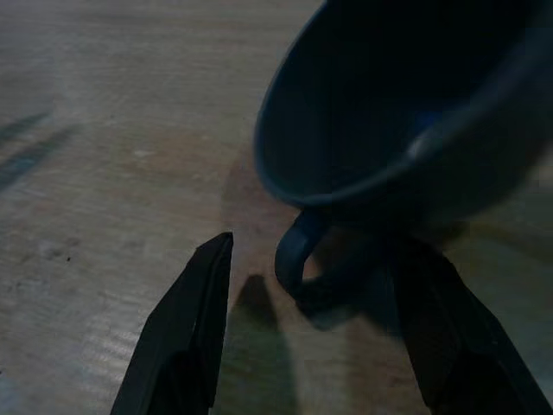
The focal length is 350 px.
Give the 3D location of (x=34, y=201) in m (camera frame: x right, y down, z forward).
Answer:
(-0.102, 0.000, 0.146)

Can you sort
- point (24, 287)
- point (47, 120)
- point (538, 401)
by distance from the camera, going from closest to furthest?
1. point (538, 401)
2. point (24, 287)
3. point (47, 120)

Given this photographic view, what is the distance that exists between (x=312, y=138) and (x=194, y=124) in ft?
0.25

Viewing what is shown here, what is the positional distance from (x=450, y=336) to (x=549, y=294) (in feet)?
0.17

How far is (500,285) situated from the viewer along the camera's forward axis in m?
0.10

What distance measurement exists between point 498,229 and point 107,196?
0.15 meters

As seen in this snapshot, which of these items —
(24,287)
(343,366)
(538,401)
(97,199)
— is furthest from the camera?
(97,199)

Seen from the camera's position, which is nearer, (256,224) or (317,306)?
(317,306)

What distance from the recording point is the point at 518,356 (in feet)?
0.21

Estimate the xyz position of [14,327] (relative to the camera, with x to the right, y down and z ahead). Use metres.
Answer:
(-0.080, 0.038, 0.105)

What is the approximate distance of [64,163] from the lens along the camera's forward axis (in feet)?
0.53

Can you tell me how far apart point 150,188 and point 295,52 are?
7.9cm

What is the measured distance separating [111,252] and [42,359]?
0.123ft

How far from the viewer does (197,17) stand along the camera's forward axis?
0.961 feet

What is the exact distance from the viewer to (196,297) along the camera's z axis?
7.6 cm

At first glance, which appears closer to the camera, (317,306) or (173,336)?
(173,336)

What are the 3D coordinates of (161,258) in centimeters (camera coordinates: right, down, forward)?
(-4.0, 1.9, 12.0)

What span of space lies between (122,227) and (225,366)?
67 mm

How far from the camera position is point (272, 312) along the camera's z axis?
10.4 cm

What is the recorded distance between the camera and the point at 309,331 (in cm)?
9.9

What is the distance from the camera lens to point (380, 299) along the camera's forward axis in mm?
103

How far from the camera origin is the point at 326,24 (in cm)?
12.1

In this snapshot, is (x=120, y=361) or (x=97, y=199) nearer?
(x=120, y=361)
